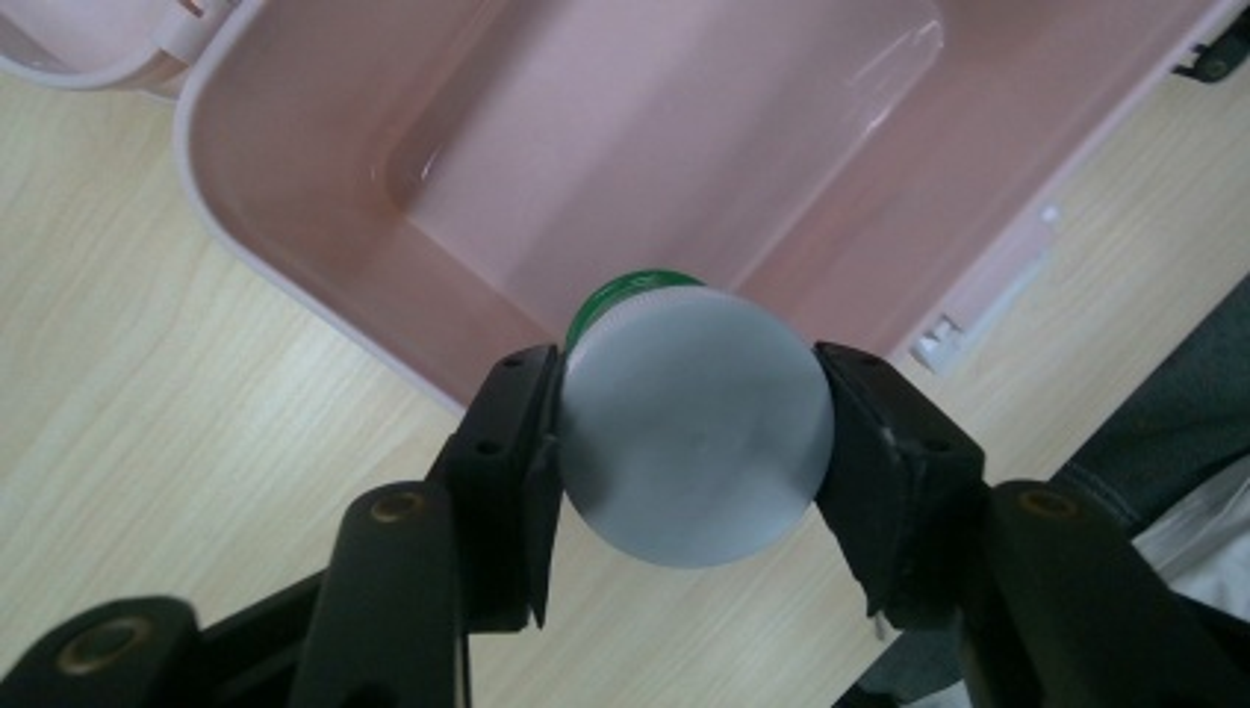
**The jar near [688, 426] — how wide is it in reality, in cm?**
about 4.0 cm

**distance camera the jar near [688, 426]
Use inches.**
about 3.6 in

